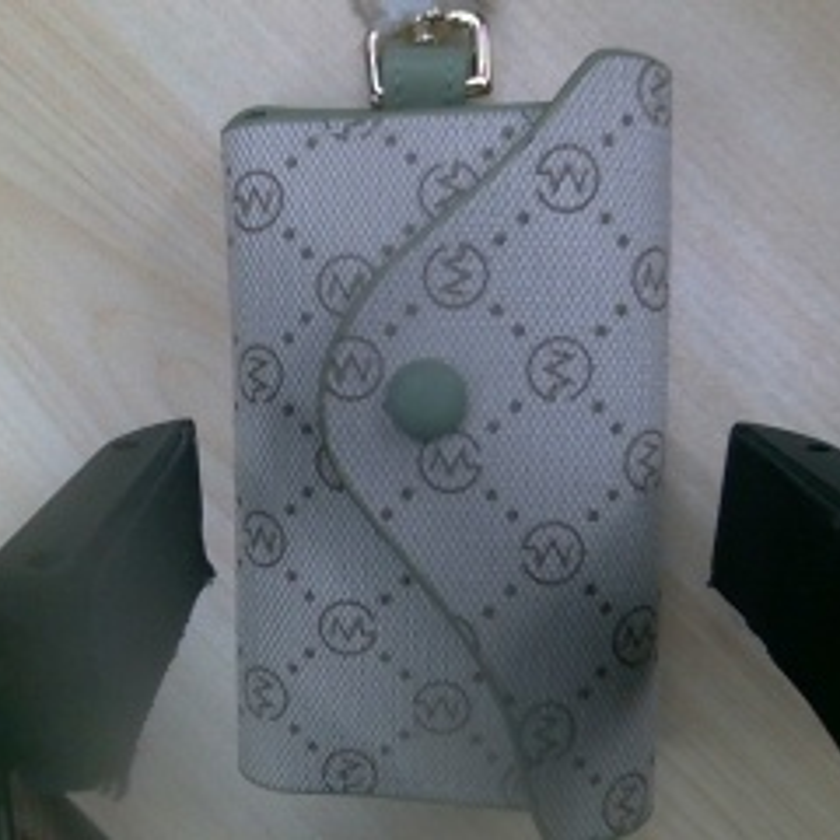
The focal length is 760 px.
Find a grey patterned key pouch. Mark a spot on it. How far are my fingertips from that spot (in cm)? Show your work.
Where the fingertips would meet: pixel (450, 463), depth ≈ 11.2 cm
Grey patterned key pouch: pixel (449, 232), depth ≈ 9.7 cm
Forward = object depth - fingertip depth = 9.7 - 11.2 = -1.5 cm
Right of the fingertips ≈ -0.1 cm
Down from the fingertips ≈ -3.0 cm
Distance = √(forward² + right² + down²) = √((-1.5)² + (-0.1)² + (-3.0)²) = 3.4 cm
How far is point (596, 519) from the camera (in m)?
0.10
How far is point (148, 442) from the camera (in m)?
0.09
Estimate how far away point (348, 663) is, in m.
0.11
